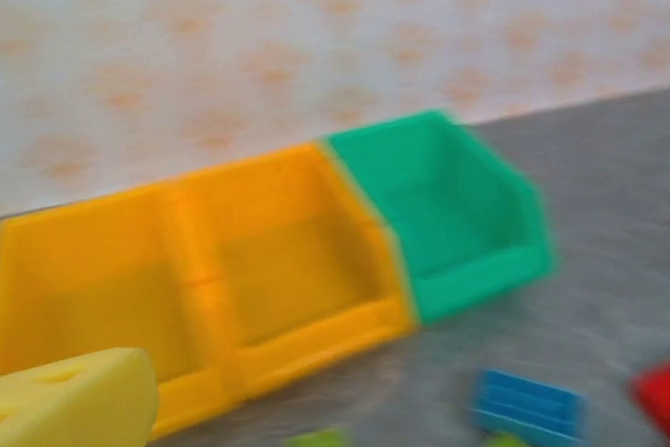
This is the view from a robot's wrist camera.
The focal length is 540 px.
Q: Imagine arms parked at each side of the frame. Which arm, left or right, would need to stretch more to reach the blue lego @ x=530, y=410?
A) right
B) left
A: B)
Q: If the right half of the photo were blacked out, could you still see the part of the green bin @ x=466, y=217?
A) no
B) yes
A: A)
